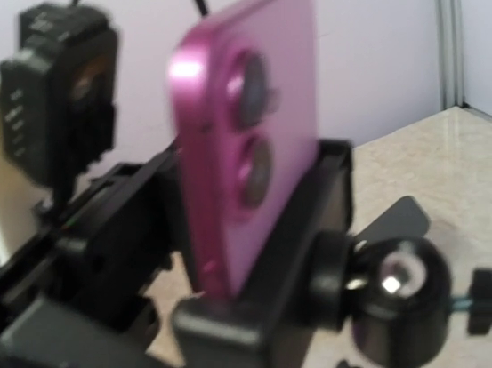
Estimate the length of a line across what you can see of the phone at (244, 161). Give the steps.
Actual size ≈ 6.0 cm
Opposite edges: (240, 1), (247, 279)
Size in pixels = √((247 − 240)² + (279 − 1)²) = 278 px
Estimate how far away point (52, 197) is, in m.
0.148
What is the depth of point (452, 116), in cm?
69.6
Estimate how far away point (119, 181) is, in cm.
18.9
